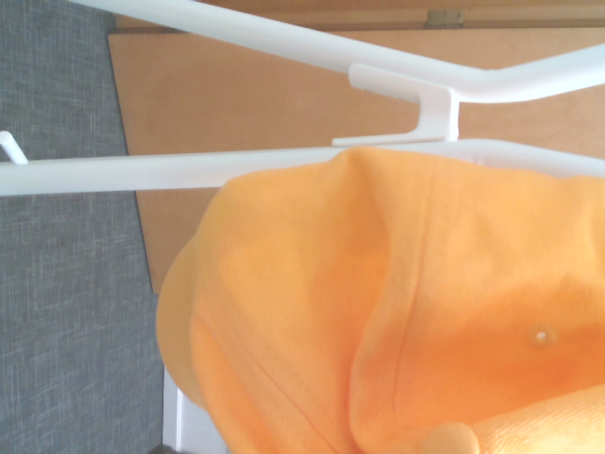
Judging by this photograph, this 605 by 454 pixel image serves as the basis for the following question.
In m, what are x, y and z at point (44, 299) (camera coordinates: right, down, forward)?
(-0.847, 0.255, 1.893)

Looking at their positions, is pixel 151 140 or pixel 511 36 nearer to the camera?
pixel 511 36

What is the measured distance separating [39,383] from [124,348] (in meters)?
0.422

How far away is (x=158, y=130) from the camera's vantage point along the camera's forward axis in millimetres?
2135

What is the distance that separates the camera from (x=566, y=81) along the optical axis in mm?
292

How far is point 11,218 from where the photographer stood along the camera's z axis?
174.1 cm

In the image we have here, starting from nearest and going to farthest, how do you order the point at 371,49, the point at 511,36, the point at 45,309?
the point at 371,49 < the point at 511,36 < the point at 45,309

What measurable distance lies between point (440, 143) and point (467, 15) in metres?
1.437

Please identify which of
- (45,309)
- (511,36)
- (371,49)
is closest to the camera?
(371,49)

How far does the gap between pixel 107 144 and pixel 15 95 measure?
0.432 metres

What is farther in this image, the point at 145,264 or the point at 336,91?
the point at 145,264

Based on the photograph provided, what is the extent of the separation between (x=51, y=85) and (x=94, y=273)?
0.673m

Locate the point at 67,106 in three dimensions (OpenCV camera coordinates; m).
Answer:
(-0.783, -0.382, 1.918)

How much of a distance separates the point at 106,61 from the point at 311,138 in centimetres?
80.9

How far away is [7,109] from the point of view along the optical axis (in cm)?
169.7

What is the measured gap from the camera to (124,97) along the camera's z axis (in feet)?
7.025

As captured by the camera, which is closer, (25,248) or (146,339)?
(25,248)

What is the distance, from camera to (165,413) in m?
2.606

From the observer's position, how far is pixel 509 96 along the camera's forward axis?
0.301 m

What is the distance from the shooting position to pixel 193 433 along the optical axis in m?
2.591

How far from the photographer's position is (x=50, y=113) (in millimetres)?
1855

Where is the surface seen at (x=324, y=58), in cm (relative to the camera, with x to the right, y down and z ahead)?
(1.2, -9.4, 33.0)

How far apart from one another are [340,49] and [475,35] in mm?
1379
